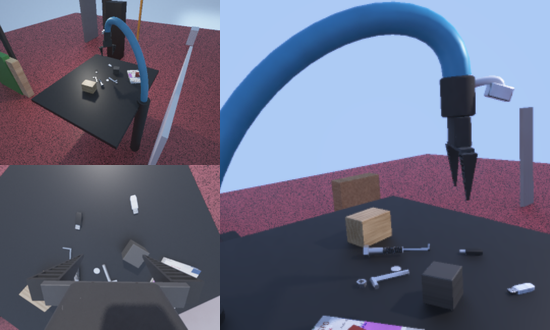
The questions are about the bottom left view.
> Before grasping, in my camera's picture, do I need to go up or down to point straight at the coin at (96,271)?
down
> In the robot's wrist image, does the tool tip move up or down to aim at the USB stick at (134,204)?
up
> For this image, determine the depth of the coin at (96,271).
36.3cm
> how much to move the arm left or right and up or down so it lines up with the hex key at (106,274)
left by 1.6cm, then down by 13.1cm
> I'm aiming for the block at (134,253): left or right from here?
right
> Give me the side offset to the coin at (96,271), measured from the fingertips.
left by 5.1cm
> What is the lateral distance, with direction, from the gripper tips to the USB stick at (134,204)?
right by 5.8cm
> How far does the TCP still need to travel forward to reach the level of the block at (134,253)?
11.1cm
